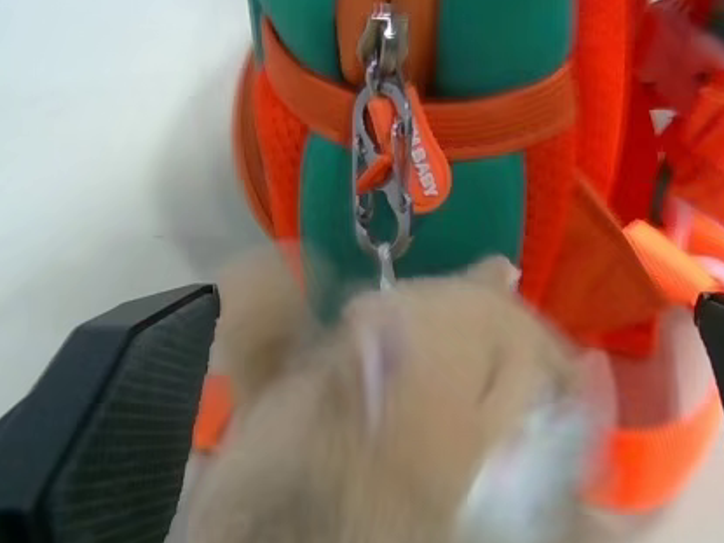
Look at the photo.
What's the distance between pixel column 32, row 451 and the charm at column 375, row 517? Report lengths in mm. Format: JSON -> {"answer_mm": 53}
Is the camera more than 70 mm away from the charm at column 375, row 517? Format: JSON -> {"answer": true}
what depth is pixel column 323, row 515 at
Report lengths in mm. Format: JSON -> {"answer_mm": 103}
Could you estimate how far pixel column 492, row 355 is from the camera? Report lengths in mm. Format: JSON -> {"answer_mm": 112}
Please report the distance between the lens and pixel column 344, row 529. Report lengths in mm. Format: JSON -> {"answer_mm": 101}
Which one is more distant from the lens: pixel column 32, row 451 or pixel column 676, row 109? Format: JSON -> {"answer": "pixel column 676, row 109"}
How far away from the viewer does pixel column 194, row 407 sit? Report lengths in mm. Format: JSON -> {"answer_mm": 95}
